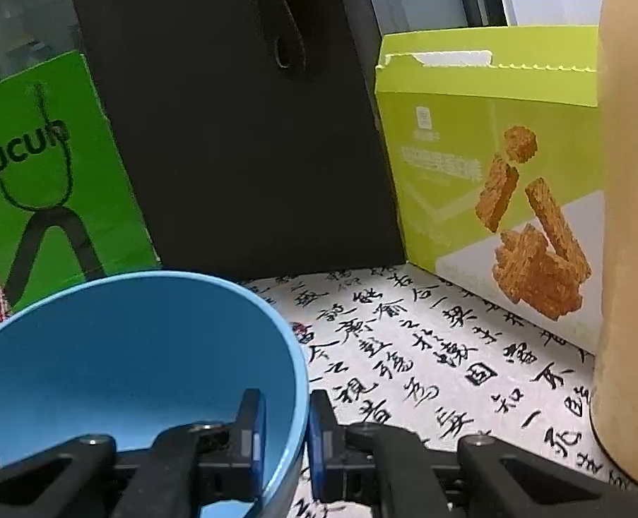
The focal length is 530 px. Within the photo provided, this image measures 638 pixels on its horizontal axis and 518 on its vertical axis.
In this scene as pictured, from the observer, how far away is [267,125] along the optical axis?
0.449m

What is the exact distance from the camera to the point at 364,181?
1.481 feet

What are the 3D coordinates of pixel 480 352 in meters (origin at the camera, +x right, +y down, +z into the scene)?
(0.110, 0.063, 0.342)

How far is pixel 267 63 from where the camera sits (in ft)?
1.384

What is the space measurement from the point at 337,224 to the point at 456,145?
15.6 cm

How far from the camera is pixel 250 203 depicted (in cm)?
49.1

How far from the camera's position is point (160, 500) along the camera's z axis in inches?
2.72

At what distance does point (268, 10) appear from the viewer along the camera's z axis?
396mm

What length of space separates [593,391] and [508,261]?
0.382 ft

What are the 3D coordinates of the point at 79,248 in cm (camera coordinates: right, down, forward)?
(-25.3, -1.2, 51.7)

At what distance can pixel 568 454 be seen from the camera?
0.245 meters

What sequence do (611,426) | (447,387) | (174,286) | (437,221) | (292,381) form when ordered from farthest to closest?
(437,221) > (447,387) > (611,426) > (174,286) > (292,381)

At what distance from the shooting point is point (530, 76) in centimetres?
27.4

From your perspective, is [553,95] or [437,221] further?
[437,221]

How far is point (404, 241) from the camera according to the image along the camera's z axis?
18.58 inches

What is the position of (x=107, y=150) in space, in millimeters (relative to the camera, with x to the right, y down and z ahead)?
(-214, -112, 496)

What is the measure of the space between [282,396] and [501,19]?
8.957 ft

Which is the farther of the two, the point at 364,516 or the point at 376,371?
the point at 376,371

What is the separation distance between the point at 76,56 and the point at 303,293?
329mm

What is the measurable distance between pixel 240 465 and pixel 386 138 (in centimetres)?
36.6

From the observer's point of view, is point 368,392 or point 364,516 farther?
point 368,392

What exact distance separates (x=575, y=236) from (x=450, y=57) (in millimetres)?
146

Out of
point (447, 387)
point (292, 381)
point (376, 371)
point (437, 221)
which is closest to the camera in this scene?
point (292, 381)
